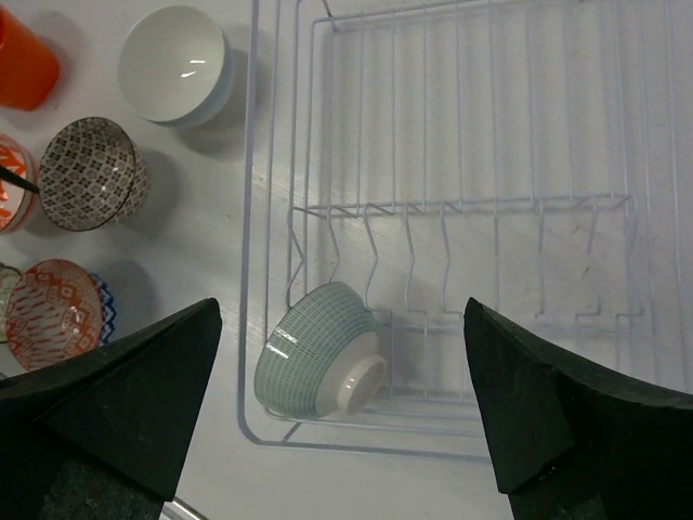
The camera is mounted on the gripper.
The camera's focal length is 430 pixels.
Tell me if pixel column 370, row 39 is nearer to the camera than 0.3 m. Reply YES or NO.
NO
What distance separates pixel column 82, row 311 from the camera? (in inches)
In camera coordinates, pixel column 82, row 311 has a depth of 17.9 in.
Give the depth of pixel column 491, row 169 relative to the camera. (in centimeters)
In camera coordinates, pixel column 491, row 169 has a depth of 39.0 cm.
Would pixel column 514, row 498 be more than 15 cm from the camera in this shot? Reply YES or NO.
NO
